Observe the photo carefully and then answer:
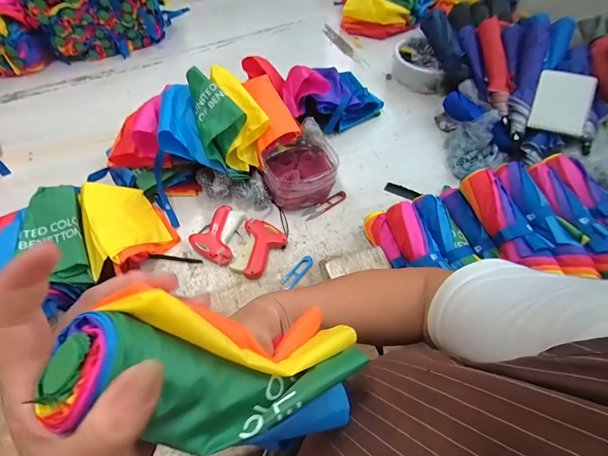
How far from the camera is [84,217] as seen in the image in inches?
22.13

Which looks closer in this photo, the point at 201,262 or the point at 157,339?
the point at 157,339

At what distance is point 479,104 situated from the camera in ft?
2.613

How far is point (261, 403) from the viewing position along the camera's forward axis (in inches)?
7.29

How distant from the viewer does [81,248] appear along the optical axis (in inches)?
20.51

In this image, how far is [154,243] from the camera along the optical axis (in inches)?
23.92

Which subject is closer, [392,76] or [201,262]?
[201,262]

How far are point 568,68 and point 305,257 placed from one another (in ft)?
2.645

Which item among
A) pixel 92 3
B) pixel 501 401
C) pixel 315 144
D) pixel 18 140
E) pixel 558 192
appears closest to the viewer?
pixel 501 401

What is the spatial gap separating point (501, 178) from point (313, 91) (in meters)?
0.462

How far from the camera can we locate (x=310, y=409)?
21.4 cm

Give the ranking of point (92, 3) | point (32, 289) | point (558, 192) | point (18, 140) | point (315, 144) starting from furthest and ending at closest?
1. point (92, 3)
2. point (18, 140)
3. point (315, 144)
4. point (558, 192)
5. point (32, 289)

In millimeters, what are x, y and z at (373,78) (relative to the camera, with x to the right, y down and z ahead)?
(245, -528, 1046)

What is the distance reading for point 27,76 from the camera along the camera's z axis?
102.6 centimetres

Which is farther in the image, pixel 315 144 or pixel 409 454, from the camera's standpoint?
pixel 315 144

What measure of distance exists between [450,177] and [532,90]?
0.279 meters

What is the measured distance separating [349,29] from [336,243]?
3.303ft

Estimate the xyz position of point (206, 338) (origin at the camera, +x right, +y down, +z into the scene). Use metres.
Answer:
(-0.052, 0.059, 0.159)

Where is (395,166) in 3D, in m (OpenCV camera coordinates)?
(0.239, -0.160, 0.772)

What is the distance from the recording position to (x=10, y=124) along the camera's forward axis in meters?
0.882

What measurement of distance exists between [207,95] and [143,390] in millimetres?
601

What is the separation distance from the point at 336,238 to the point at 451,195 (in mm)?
246

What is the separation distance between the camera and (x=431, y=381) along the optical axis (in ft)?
0.689
